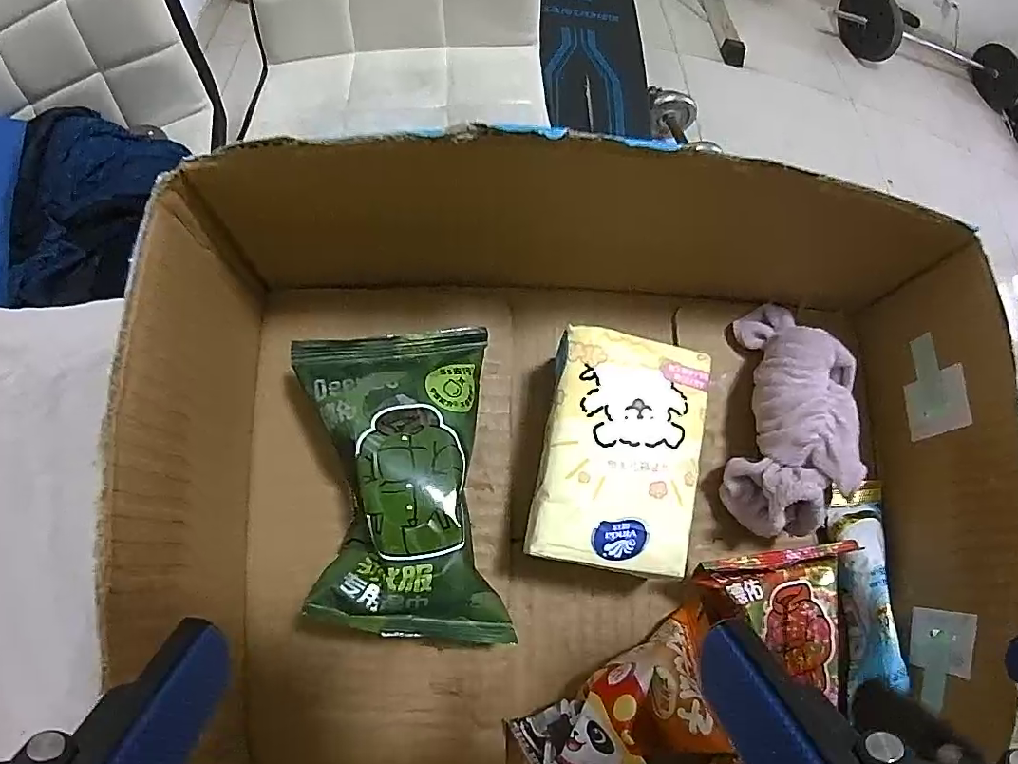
Q: What does the yellow tissue pack measure lengthwise? Roughly is fine.
A: I'd say 88mm.
Q: From the camera, how far is the yellow tissue pack? Roughly is fine.
A: Its depth is about 207mm.
Q: what is distance of the green packet to the camera
Roughly is fine.
A: The camera is 217mm from the green packet.
